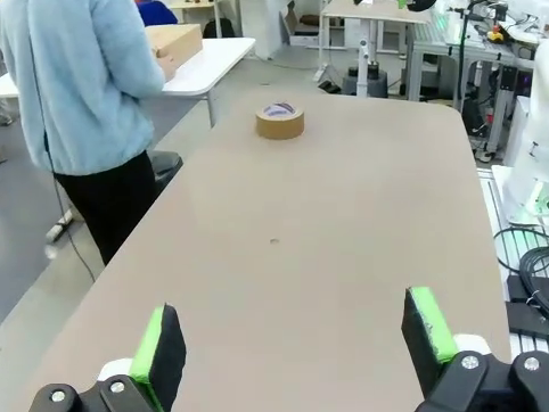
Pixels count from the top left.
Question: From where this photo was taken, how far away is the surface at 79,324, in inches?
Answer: Roughly 20.4 in

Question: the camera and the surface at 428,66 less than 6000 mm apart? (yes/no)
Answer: Yes

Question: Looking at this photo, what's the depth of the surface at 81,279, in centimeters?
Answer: Roughly 175.7 cm

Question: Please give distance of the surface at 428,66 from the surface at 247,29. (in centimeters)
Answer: Roughly 175.2 cm

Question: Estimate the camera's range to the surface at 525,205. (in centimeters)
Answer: Roughly 86.1 cm

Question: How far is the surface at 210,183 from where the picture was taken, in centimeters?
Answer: Roughly 77.8 cm

